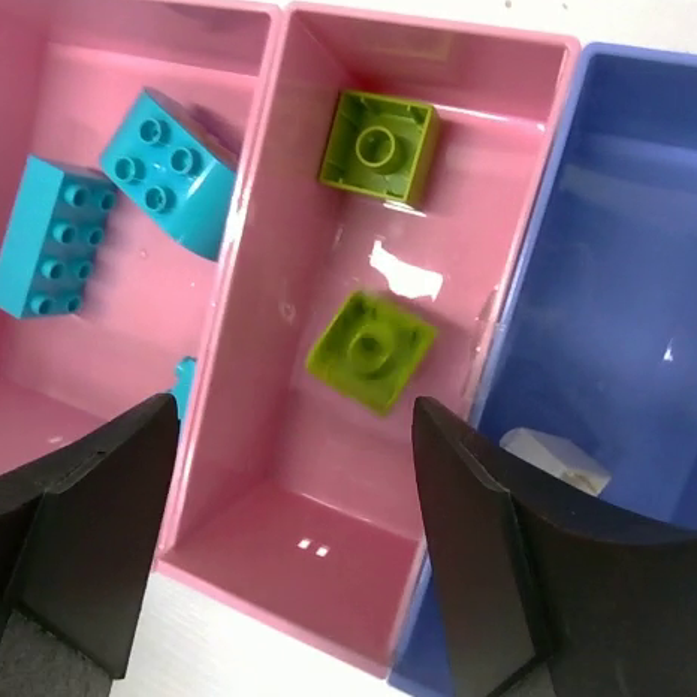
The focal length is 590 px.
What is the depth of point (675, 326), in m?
0.19
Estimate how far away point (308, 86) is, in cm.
17.8
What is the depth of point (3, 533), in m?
0.07
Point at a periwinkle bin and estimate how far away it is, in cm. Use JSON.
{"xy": [636, 352], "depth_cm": 19.4}
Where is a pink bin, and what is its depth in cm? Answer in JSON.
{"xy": [293, 521], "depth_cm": 22.0}
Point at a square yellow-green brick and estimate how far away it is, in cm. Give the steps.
Position in the image: (373, 344)
Endpoints: (342, 394), (397, 306)
Span in the image = √((397 - 342)² + (394 - 306)²) = 104 px
Physical span ≈ 3.5 cm
Distance from the camera = focal length · physical span / span in the image = 590 · 3.5 / 104 = 19.9 cm
